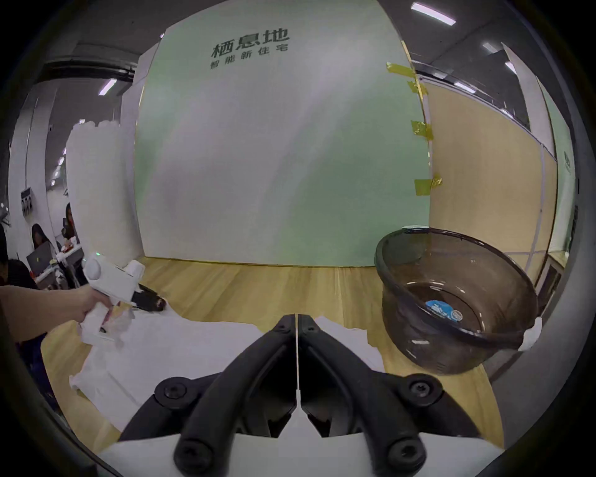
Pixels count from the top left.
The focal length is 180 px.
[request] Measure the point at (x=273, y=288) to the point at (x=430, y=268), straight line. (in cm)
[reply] ~44.1cm
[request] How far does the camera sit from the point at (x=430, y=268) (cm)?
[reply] ~39.9cm
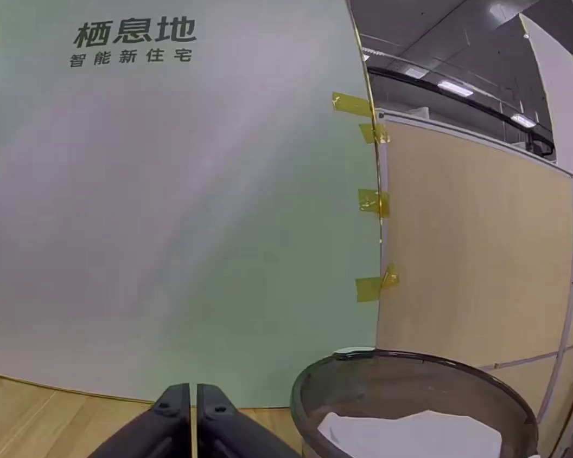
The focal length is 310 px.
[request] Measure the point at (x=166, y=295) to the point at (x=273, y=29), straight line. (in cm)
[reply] ~68.5cm
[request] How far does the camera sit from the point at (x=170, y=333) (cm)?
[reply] ~53.5cm
